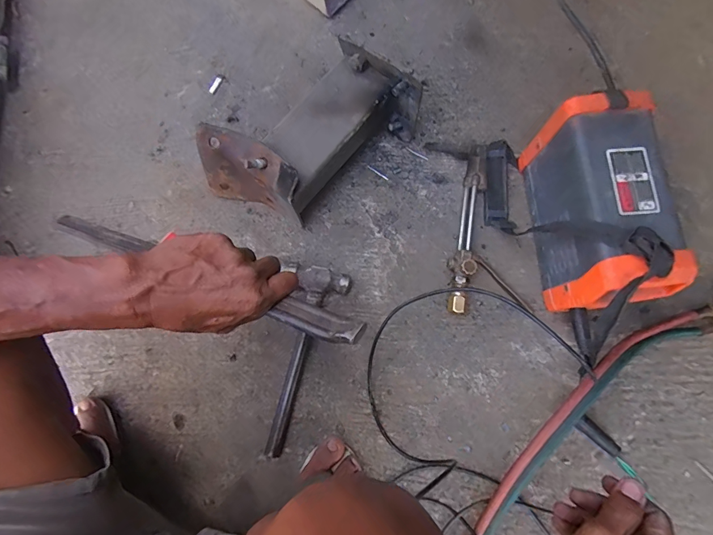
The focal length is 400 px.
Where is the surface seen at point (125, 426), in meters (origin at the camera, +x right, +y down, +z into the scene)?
(-0.335, 0.231, 0.575)

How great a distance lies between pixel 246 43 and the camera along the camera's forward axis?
2.342 ft

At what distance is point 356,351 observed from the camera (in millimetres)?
582

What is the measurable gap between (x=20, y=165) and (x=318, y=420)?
0.705m

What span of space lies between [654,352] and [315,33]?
0.746 metres

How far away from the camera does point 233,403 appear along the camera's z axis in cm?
58.0

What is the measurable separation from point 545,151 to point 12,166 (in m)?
0.898

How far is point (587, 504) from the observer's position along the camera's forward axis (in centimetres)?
36.5

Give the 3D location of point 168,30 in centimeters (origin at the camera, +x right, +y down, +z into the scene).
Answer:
(-36.3, -45.6, 76.4)

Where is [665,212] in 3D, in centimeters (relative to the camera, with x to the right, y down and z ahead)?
(34.8, -6.2, 44.8)

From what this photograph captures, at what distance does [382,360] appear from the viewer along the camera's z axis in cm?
58.2

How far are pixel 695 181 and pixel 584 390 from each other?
40.7 centimetres

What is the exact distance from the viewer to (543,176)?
0.554m

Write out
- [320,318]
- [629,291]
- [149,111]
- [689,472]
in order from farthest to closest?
[149,111]
[689,472]
[629,291]
[320,318]

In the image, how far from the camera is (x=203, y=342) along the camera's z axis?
59.8 cm

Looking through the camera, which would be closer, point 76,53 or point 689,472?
point 689,472

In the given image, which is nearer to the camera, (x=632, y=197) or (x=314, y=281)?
(x=632, y=197)

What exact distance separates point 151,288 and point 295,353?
0.299 metres

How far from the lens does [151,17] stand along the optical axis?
0.780 meters

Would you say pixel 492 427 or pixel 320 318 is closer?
pixel 320 318

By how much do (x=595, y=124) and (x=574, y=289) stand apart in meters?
0.199

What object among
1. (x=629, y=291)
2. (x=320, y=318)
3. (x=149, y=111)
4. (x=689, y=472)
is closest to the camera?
(x=320, y=318)

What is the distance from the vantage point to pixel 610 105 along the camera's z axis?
46.3 centimetres
